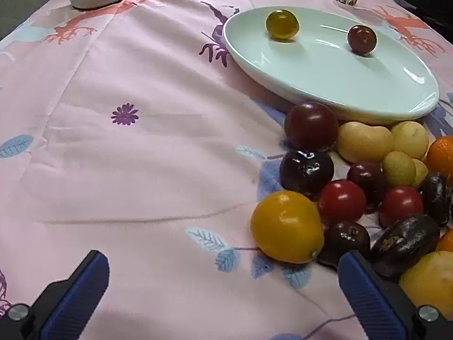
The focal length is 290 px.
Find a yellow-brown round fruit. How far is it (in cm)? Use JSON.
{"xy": [286, 225], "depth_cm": 14.4}
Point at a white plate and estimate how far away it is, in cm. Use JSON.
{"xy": [386, 87], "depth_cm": 28.6}
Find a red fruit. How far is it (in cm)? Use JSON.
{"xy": [401, 201], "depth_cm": 16.0}
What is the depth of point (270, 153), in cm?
21.4
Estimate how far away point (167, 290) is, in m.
0.145
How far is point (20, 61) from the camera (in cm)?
31.9
